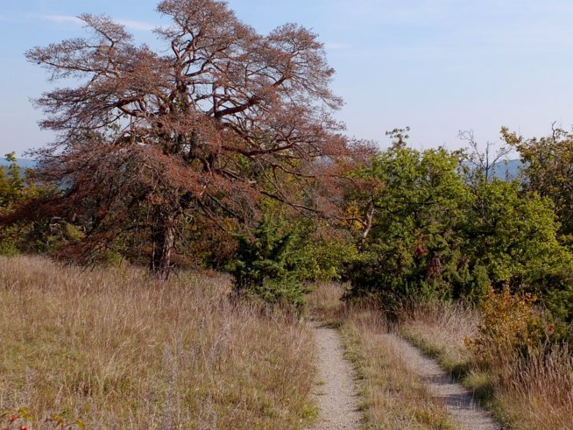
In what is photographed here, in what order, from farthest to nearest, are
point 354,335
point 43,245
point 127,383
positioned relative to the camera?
1. point 43,245
2. point 354,335
3. point 127,383

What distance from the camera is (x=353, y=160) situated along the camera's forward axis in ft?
52.7

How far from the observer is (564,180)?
24164mm

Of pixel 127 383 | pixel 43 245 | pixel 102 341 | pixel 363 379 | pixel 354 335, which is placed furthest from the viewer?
pixel 43 245

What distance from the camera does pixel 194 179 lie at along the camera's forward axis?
13.8 metres

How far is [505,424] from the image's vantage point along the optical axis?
683 cm

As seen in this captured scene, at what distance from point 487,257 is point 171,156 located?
9.93 meters

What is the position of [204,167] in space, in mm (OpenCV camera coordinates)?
(-2180, -1263, 15947)

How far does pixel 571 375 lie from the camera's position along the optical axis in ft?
22.7

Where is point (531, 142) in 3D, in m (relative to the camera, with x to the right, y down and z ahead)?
(11.07, -3.29, 26.74)

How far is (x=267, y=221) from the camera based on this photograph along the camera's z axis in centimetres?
1448

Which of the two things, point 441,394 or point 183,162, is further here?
point 183,162

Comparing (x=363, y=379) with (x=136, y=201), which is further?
(x=136, y=201)

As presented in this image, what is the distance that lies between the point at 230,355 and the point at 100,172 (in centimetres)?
680

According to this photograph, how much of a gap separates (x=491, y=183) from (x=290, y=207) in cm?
701

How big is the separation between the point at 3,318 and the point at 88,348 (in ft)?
4.31

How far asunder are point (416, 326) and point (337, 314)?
12.2ft

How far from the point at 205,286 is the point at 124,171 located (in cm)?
325

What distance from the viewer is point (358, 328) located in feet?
45.1

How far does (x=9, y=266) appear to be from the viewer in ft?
43.8

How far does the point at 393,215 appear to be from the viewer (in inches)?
765

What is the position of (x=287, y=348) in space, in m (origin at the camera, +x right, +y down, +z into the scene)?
(0.02, 2.02, 9.03)

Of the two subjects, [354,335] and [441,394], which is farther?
[354,335]
